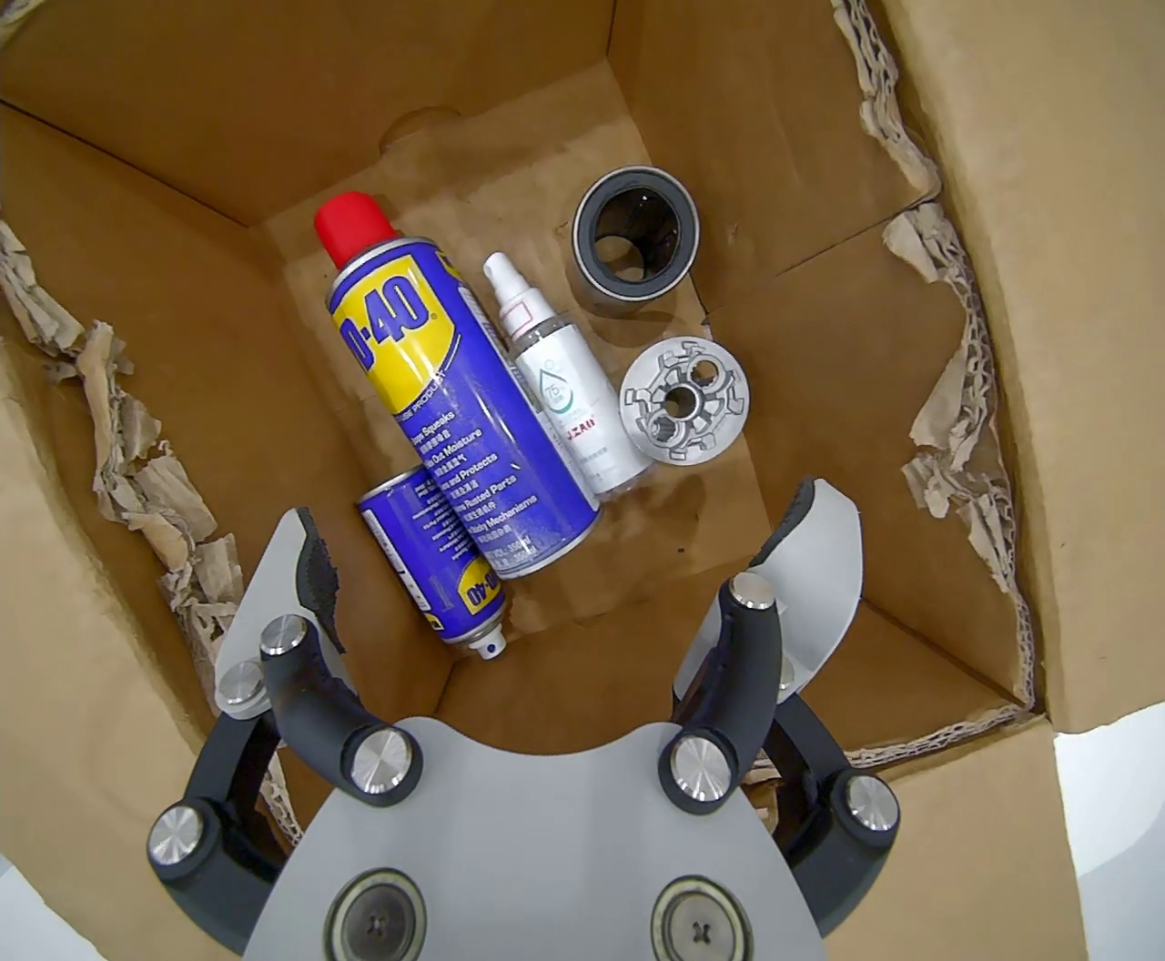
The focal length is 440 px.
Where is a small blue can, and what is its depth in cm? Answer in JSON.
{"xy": [410, 519], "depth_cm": 22.3}
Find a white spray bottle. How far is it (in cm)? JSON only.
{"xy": [552, 355], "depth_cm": 21.3}
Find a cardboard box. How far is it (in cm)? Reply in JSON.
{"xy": [171, 145], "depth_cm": 17.0}
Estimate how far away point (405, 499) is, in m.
0.22
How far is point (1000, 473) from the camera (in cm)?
10.1
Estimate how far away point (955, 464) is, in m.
0.11
